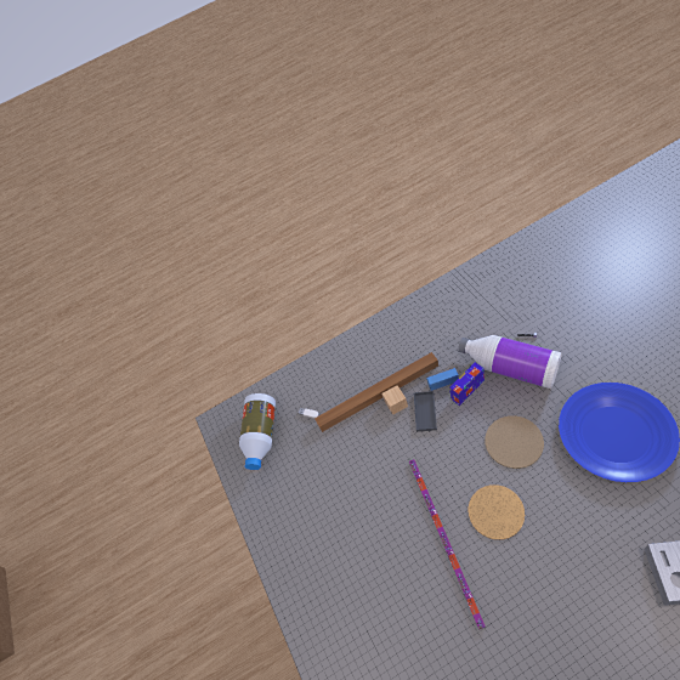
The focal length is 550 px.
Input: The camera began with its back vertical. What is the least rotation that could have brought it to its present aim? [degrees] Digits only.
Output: 53
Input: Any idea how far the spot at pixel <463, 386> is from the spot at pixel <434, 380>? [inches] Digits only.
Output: 2.6
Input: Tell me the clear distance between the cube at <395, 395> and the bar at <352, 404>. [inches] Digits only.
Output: 0.4
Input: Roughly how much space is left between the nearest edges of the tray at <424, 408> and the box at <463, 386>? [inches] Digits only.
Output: 1.2
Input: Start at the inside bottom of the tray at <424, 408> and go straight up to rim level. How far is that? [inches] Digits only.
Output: 0.3
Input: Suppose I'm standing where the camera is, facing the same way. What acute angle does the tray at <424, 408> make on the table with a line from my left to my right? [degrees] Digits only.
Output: 89
